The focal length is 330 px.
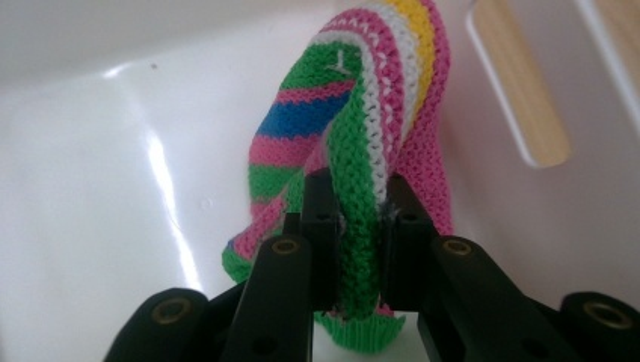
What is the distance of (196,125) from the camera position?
172 millimetres

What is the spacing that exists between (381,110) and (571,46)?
7.5 cm

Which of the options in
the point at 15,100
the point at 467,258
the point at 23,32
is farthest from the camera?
the point at 15,100

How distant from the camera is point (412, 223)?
73 mm

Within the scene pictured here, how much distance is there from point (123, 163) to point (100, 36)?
62 mm

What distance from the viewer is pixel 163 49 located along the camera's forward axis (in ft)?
0.57

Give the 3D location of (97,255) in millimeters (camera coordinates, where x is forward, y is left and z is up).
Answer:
(160, 109, -37)

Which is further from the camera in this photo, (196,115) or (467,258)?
(196,115)

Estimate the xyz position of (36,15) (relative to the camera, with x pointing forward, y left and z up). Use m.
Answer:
(0.139, 0.120, 0.070)

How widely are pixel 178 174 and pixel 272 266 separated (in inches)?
4.89

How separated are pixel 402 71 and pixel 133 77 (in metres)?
0.15

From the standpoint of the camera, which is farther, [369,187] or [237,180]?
[237,180]

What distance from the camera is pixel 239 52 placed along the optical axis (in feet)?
0.58

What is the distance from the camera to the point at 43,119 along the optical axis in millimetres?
166

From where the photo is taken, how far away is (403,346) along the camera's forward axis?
0.536 feet

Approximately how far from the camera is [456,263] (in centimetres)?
6.4

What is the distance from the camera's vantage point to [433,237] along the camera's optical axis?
7.4cm

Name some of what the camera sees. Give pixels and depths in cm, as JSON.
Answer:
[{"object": "striped knitted cloth", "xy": [363, 113], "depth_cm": 8.2}]
